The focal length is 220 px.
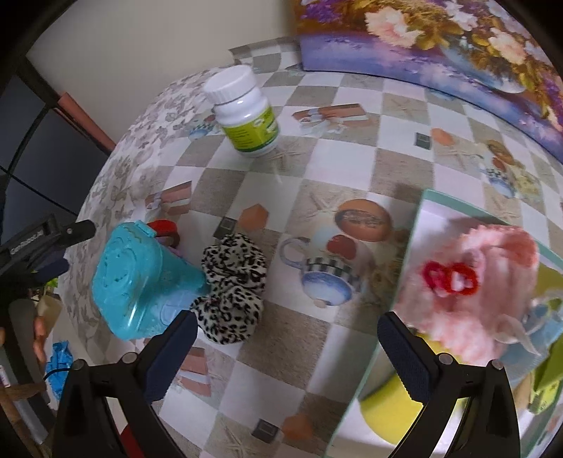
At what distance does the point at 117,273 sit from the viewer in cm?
12.3

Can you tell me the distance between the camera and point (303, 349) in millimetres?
161

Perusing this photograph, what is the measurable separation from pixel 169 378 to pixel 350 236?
6.53 inches

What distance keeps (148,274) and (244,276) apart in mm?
72

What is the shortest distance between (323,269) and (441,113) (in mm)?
270

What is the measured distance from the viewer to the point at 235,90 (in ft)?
0.490

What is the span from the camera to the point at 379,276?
164mm

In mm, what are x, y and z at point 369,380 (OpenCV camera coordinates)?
(65, 103, 135)

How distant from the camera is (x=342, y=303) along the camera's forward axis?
16.5 centimetres

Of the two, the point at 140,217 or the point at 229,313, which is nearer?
the point at 229,313

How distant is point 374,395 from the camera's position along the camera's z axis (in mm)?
119

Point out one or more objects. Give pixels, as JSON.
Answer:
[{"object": "teal-rimmed tray", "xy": [410, 254]}, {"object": "fluffy pink soft toy", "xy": [489, 278]}]

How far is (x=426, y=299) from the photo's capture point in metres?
0.124

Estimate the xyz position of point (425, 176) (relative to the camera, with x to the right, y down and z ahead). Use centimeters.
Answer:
(14.3, -7.2, 17.7)

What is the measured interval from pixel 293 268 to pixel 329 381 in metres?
0.100

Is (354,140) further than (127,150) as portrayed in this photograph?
No

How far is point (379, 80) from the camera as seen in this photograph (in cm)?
23.7

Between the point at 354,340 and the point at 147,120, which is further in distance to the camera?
the point at 147,120
